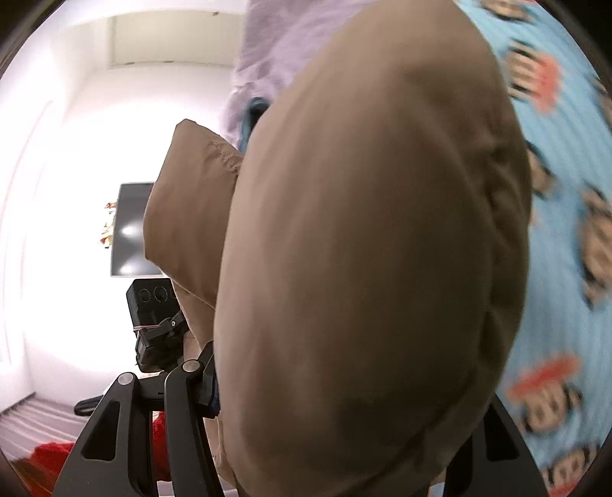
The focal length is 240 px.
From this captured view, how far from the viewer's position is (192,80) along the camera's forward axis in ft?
5.37

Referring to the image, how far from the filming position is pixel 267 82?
1.719 feet

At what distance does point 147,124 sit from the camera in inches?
55.70

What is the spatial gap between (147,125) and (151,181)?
562 mm

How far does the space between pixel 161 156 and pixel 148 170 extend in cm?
15.5

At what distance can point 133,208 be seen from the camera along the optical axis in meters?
1.31

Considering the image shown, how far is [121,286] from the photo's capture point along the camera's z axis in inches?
49.83

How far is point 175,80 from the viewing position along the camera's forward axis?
154.5 cm

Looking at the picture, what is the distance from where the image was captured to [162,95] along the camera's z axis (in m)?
1.48

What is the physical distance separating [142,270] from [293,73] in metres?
1.46

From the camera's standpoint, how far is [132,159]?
52.96 inches

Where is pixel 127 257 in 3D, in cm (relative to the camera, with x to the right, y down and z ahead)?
(-115.6, -2.3, 127.6)

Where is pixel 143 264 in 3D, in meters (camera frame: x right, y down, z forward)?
(-1.046, 0.023, 1.331)

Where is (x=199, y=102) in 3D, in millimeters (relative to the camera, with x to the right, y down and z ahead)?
(-920, -1462, 1668)

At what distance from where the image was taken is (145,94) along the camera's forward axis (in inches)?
54.99
